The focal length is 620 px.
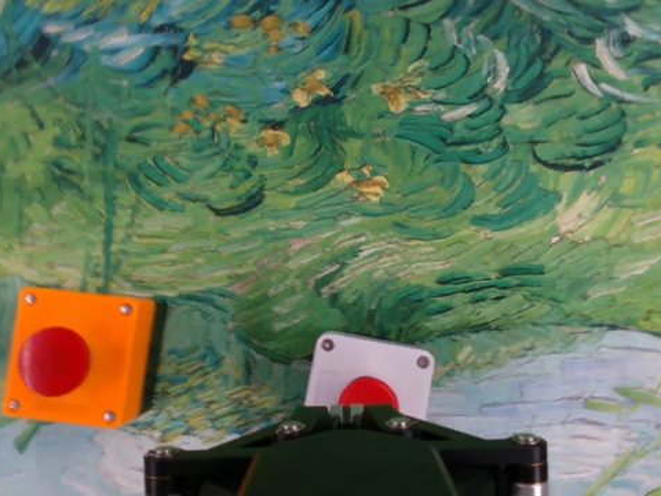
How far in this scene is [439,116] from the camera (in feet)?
1.474

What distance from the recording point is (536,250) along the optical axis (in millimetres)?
438

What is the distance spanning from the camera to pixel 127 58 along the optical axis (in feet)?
1.518

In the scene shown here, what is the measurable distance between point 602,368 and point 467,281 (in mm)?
111

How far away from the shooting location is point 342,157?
1.476 ft

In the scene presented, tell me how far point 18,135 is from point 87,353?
0.193 m

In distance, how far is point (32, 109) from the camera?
1.516 feet

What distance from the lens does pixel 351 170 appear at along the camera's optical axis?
449 mm

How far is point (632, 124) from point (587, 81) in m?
0.045

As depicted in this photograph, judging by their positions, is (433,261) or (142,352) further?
(433,261)

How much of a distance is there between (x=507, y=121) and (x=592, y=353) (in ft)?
0.573

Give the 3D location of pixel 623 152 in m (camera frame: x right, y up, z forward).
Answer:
(0.209, 0.068, 0.441)

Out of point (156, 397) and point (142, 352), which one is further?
point (156, 397)

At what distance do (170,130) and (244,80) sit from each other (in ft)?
0.213

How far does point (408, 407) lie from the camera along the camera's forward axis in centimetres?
36.7

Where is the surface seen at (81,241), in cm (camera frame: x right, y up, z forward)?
(-17.7, 0.4, 45.2)

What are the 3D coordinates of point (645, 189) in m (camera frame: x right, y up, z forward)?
(0.224, 0.042, 0.439)

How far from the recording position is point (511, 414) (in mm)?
430

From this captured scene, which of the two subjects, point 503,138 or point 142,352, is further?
point 503,138

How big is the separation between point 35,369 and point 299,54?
0.274 m

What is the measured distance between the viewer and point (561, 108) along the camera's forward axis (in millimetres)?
446
